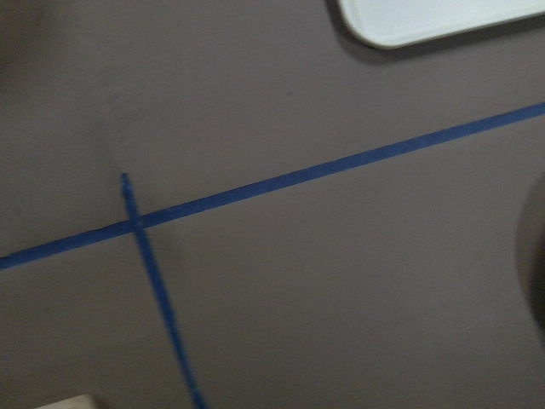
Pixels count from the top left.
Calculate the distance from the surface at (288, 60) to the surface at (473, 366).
0.293 m

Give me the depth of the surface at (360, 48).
0.324 m

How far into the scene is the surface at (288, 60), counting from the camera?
0.320 m

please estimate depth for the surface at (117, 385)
0.309 m

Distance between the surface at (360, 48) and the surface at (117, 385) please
0.331 m

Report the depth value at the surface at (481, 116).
0.329 m

